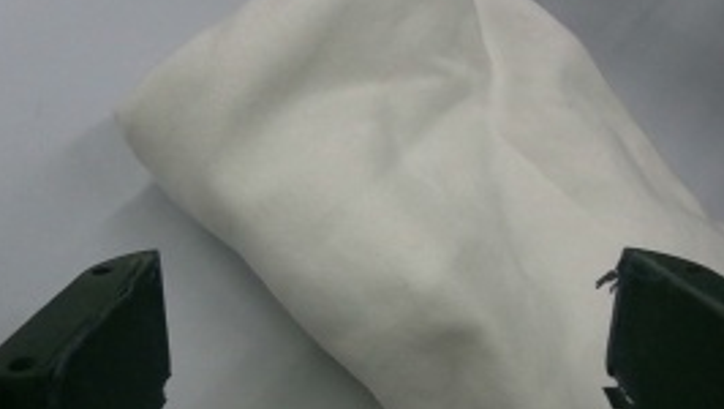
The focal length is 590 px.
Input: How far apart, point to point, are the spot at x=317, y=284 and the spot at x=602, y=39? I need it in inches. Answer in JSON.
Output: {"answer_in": 8.2}
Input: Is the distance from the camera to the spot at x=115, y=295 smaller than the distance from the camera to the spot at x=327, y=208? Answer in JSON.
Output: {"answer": true}
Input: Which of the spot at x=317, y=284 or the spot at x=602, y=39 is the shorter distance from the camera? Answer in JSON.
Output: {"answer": "spot at x=317, y=284"}
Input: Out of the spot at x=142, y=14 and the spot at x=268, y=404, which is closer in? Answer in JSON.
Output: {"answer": "spot at x=268, y=404"}
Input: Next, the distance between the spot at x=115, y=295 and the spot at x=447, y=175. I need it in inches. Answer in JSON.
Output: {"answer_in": 3.8}
